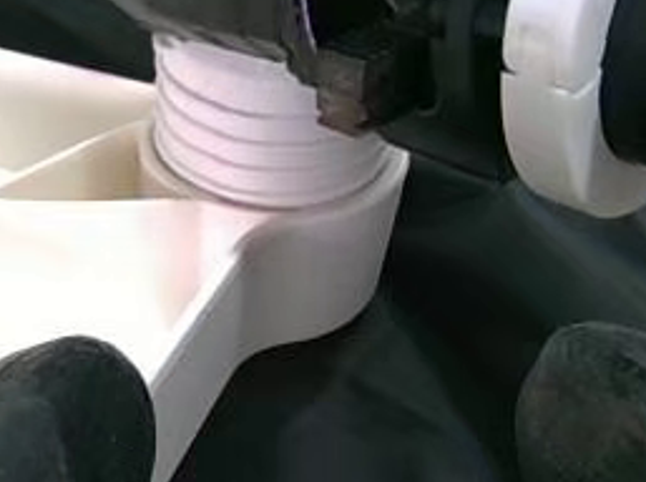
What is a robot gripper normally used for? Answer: It is used to grasp, hold and move objects.
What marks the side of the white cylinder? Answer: Horizontal ridges or rings
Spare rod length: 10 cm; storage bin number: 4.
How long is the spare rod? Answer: 10 cm
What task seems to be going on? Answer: A ribbed white post is being fitted into or removed from a socket in a white plastic part.
i need the depth for the spot at <619, 392> Answer: 83 millimetres.
